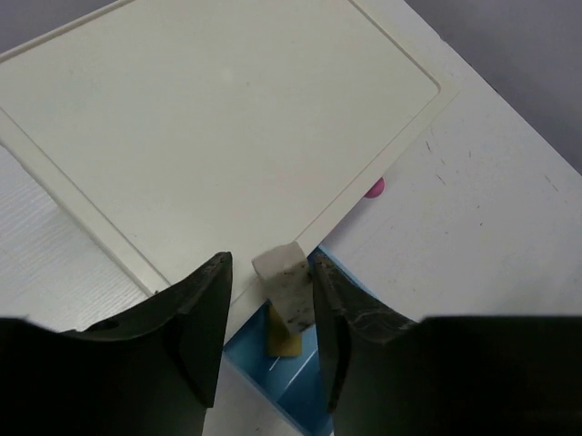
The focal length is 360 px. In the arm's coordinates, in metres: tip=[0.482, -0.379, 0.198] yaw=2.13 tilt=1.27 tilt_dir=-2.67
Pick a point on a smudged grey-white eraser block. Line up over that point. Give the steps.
Smudged grey-white eraser block: pixel (282, 267)
Where the gripper would land: (271, 261)
Gap right in the image ≈ 0.004 m
Gap up in the image ≈ -0.004 m
Image right, in the arm's axes = (cos(yaw), sin(yaw)) = (cos(2.13), sin(2.13)) = (-0.531, 0.848)
Image up, in the arm's axes = (-sin(yaw), cos(yaw)) = (-0.848, -0.531)
Move = gap right × image right + gap up × image up = 0.004 × (-0.531, 0.848) + (-0.004) × (-0.848, -0.531) = (0.001, 0.006) m
Target = tip + move = (0.482, -0.379) + (0.001, 0.006) = (0.483, -0.373) m
Distance to move = √(0.001² + 0.006²) = 0.006 m
Lined up before moving (within 0.02 m)? 0.006 < 0.02, so yes
